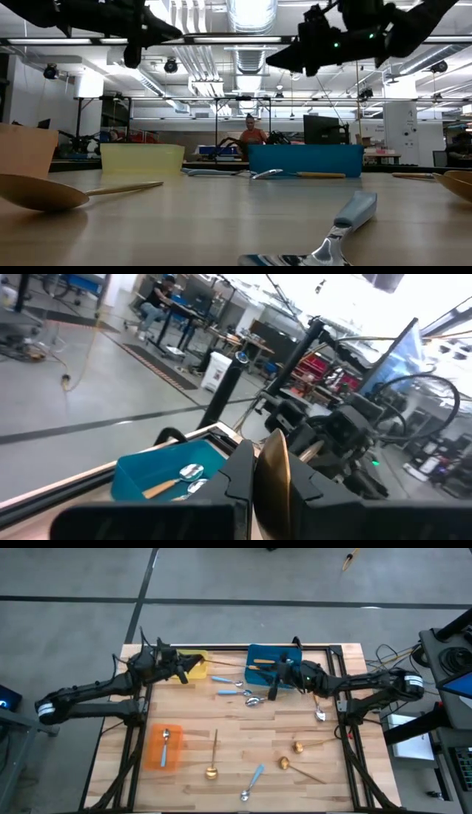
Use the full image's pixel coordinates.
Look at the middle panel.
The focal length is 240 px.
1. Does the gold spoon at (275, 472) fall at a range of less than 4 cm from the camera? True or false?
False
2. point (124, 331) or point (333, 495) nearer to camera
Point (333, 495)
3. Estimate depth: point (328, 311).
460 cm
4. Please report the distance between the lens and point (357, 299).
423 cm
5. If I'm looking through this camera, how far away is point (438, 347)?
418 cm
